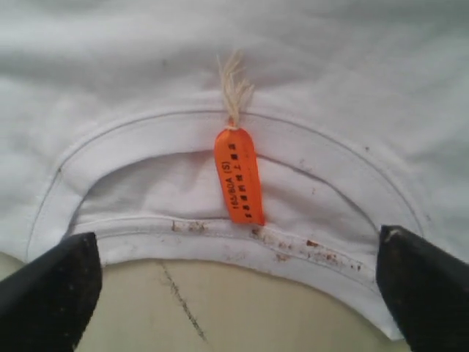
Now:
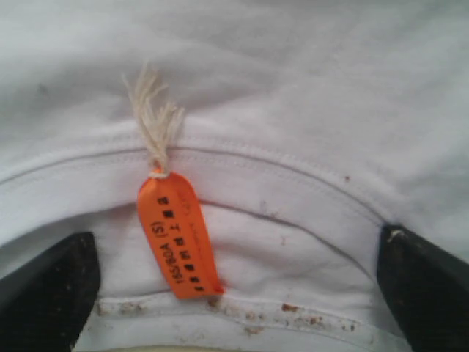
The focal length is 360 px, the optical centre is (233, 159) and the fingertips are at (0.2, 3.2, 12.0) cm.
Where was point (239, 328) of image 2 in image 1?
[273, 254]
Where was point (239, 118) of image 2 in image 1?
[292, 96]
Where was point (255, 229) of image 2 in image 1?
[294, 180]
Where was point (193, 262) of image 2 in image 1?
[247, 194]
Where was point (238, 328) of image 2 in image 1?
[271, 254]
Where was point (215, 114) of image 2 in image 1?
[275, 92]
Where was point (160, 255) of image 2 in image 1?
[224, 186]
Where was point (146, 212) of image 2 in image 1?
[219, 153]
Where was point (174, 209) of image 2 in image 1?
[238, 154]
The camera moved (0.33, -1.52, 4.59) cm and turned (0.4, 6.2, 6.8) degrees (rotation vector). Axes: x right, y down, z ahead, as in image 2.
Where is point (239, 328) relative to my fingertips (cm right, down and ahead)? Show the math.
Match in image 1: (273, 254)
Lens distortion: small
With the camera's turn undone = (273, 254) rotated by (-0.4, -6.2, -6.8) degrees = (245, 253)
Disparity in y = 253 - 328 = -75 px
Pixels from centre = 253 - 159 = 94 px
Depth = (focal length * move down - pixels from centre * move ahead) / disparity = (360 * (-1.52) - 94 * 4.59) / (-75) = (-547.2 - 431.46) / (-75) = -978.66 / (-75) = 13.0 cm
Right of the camera = (x - centre x) * depth / focal length = (239 - 233) * 13.0 / 360 = 0.2 cm
Down from the camera = (y - centre y) * depth / focal length = (328 - 159) * 13.0 / 360 = 6.1 cm
Offset = (right, down, depth) - fingertips = (0.2, 6.1, 13.0) - (0.2, 3.2, 12.0) = (0.0, 2.9, 1.0) cm
Is that point where the fingertips would close? no
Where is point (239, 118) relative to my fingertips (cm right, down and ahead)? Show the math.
Match in image 1: (292, 96)
Lens distortion: small
With the camera's turn undone = (292, 96) rotated by (-0.4, -6.2, -6.8) degrees = (245, 95)
Disparity in y = 95 - 118 = -23 px
Pixels from centre = 95 - 159 = -64 px
Depth = (focal length * move down - pixels from centre * move ahead) / disparity = (360 * (-1.52) - (-64) * 4.59) / (-23) = (-547.2 - (-293.76)) / (-23) = -253.44 / (-23) = 11.0 cm
Right of the camera = (x - centre x) * depth / focal length = (239 - 233) * 11.0 / 360 = 0.2 cm
Down from the camera = (y - centre y) * depth / focal length = (118 - 159) * 11.0 / 360 = -1.3 cm
Offset = (right, down, depth) - fingertips = (0.2, -1.3, 11.0) - (0.2, 3.2, 12.0) = (0.0, -4.5, -1.0) cm
Is that point where the fingertips would close? no
